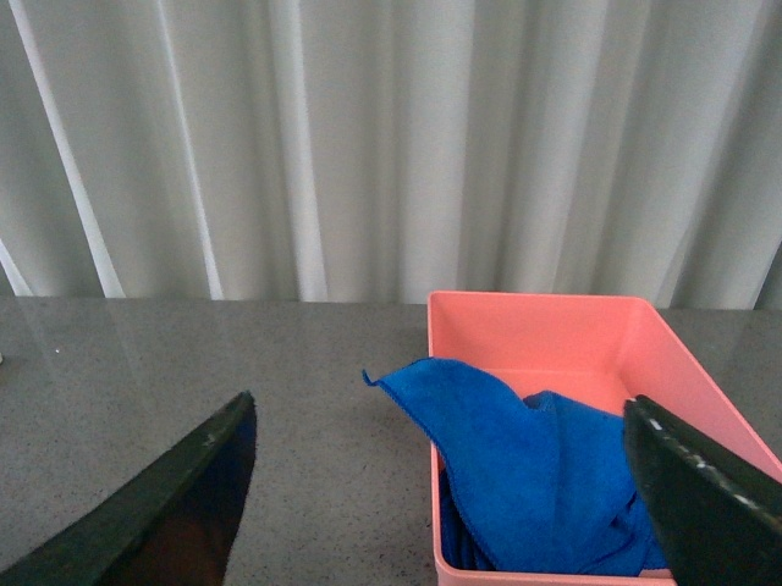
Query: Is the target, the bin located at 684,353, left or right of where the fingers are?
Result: Right for the bin located at 684,353.
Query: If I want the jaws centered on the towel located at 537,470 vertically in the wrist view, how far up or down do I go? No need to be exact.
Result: It's 23 cm down.
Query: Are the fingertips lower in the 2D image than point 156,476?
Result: No.
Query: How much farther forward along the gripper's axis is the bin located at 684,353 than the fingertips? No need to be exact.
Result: 28 cm forward.
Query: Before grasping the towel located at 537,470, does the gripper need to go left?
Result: No
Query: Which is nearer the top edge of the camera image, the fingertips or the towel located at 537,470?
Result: The fingertips are nearer the top of the camera image than the towel located at 537,470.
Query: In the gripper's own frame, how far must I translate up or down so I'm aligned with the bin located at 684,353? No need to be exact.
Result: The gripper should go 20 cm down.
